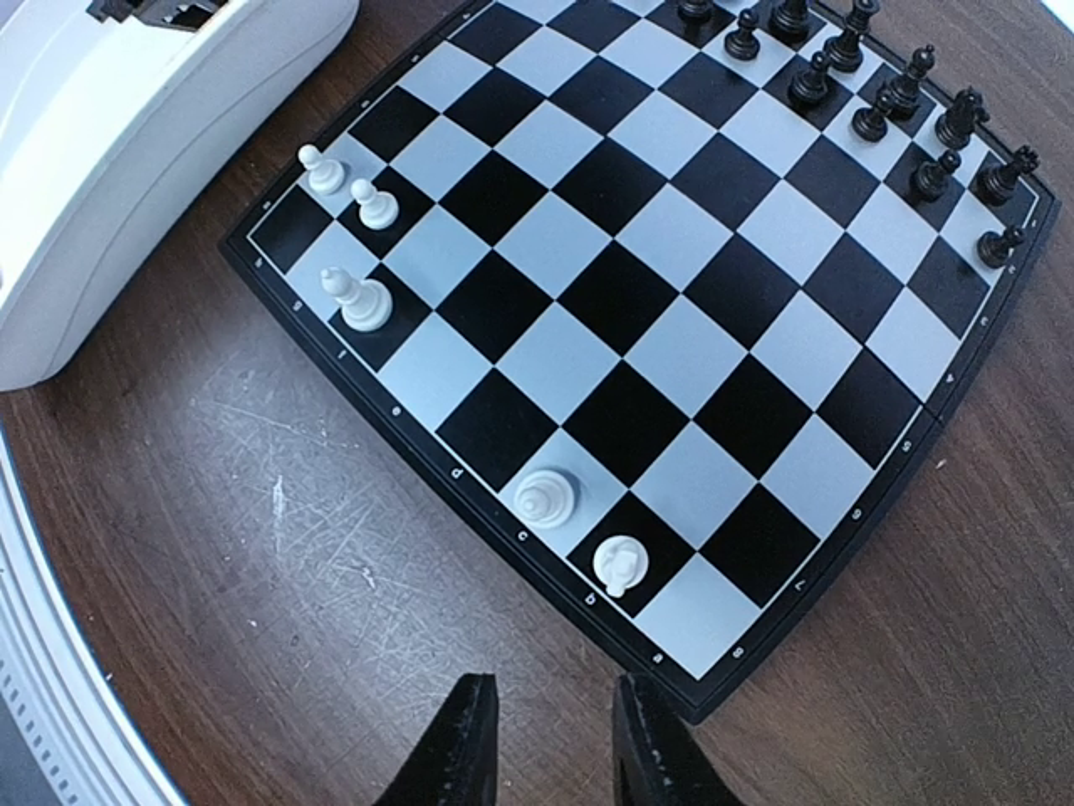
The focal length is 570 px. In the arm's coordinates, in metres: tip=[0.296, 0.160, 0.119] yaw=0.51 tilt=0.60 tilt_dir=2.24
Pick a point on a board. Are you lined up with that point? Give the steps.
Board: at (677, 294)
Spot straight below the gripper: (583, 610)
Error right in the image ≈ 0.036 m
Error up in the image ≈ 0.107 m
Image right, in the arm's axes = (cos(yaw), sin(yaw)) = (cos(0.51), sin(0.51)) = (0.873, 0.488)
Image up, in the arm's axes = (-sin(yaw), cos(yaw)) = (-0.488, 0.873)
Move = error right · image right + error up · image up = 0.036 · (0.873, 0.488) + 0.107 · (-0.488, 0.873) = (-0.021, 0.111) m
New position = tip + move = (0.296, 0.160) + (-0.021, 0.111) = (0.275, 0.271) m
Length of the move = √((-0.021)² + 0.111²) = 0.113 m
Lined up (within 0.02 m)? 0.113 ≥ 0.02, so no
